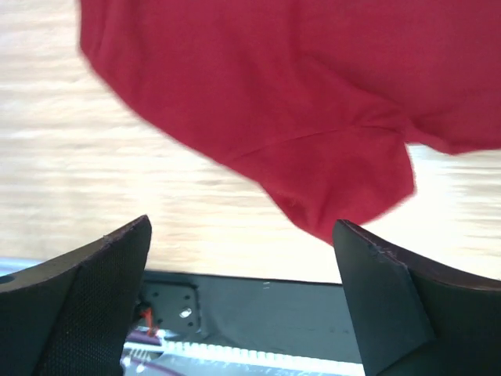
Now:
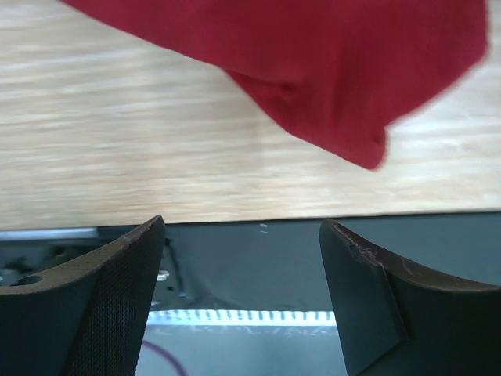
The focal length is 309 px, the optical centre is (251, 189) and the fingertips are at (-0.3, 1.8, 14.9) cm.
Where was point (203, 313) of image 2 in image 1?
[213, 348]
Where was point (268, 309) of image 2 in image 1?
[264, 350]
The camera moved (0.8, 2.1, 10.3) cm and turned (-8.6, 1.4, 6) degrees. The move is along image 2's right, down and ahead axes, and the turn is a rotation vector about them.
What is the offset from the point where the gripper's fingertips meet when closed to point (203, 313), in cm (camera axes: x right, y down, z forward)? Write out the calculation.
Same point in image 1: (213, 348)
Lens distortion: small
Without the rotation = (213, 348) rotated by (8.6, -1.4, -6) degrees = (221, 297)
Parallax in x = 221 - 203 = 18 px
Pixels from centre = 221 - 251 = -30 px
Depth = (focal length · move right - pixels from centre · move ahead) / parallax = (309 · 0.8 - (-30) · 10.3) / 18 = (247.2 - (-309)) / 18 = 556.2 / 18 = 30.9 cm
Right of the camera = (x - centre x) · depth / focal length = (203 - 251) · 30.9 / 309 = -4.8 cm
Down from the camera = (y - centre y) · depth / focal length = (313 - 189) · 30.9 / 309 = 12.4 cm
Offset = (right, down, depth) - fingertips = (-4.8, 12.4, 30.9) - (-0.3, 1.8, 14.9) = (-4.5, 10.6, 16.0) cm
Between the fingers? no
